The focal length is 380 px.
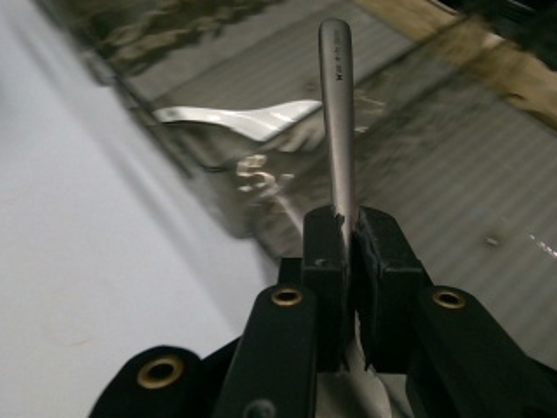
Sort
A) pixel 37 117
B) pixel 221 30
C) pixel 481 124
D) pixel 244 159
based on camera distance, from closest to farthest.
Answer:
pixel 244 159 → pixel 481 124 → pixel 37 117 → pixel 221 30

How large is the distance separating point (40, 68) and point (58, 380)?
0.265 meters

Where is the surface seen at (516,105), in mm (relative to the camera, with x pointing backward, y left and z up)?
(-287, -190, 83)

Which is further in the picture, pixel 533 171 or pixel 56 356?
pixel 533 171

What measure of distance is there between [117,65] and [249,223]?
7.61 inches

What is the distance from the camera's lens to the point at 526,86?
11.06 inches

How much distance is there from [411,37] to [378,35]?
0.030 m

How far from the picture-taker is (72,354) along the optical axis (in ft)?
0.707

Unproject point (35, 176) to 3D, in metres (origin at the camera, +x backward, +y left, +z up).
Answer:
(-0.281, 0.172, 0.023)

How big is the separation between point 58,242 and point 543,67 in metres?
0.362

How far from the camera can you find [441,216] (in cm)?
24.2

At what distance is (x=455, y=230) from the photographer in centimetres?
23.6

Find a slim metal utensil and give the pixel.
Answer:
(338, 105)

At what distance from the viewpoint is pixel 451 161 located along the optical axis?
26.4 centimetres

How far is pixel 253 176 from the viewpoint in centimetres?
19.6

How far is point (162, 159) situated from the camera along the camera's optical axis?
0.281 meters

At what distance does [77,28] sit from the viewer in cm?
28.4

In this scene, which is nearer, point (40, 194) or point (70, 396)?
point (70, 396)
